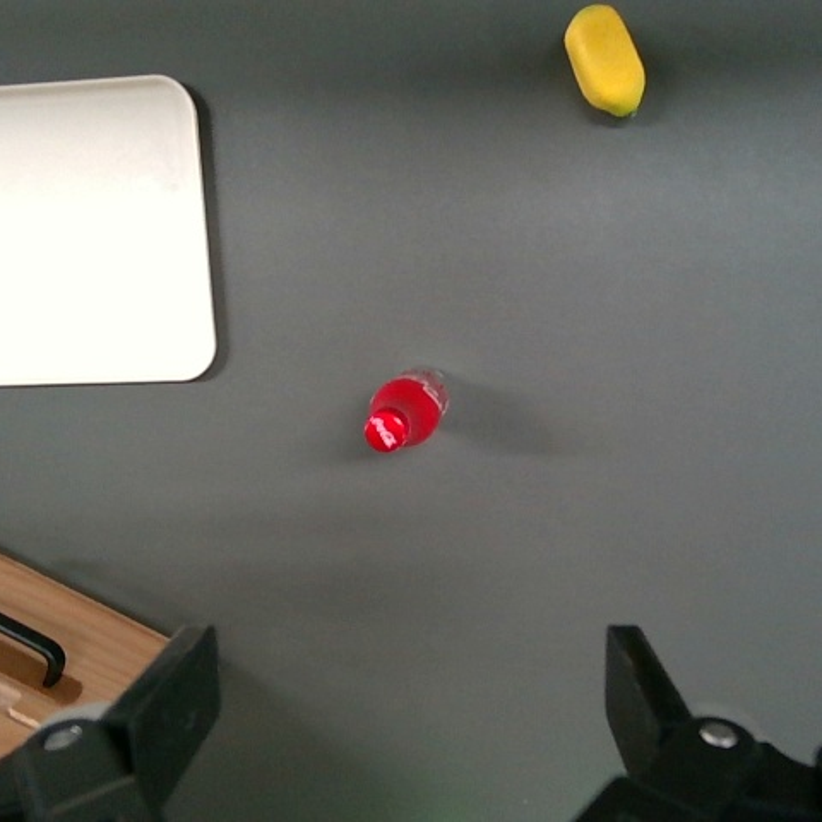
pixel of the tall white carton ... not in this picture
the small red bottle seen at (405, 411) height off gripper centerline, wrist view ... up 0.7 inches
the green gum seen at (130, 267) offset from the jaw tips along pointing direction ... not in this picture
